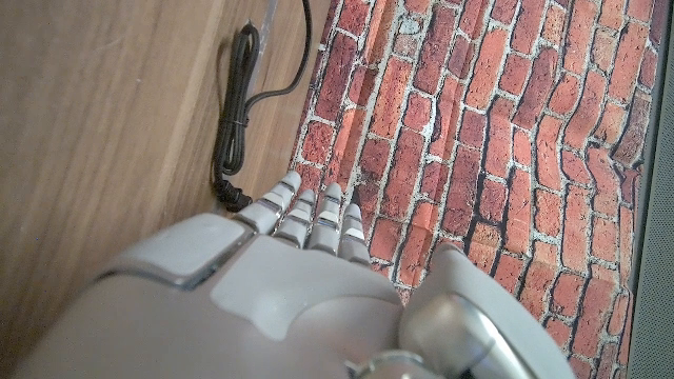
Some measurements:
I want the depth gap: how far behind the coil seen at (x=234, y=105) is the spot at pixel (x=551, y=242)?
31.9 cm
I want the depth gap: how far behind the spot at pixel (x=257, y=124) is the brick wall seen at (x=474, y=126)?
26.2 cm
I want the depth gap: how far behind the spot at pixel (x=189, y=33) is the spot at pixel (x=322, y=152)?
37.8 cm
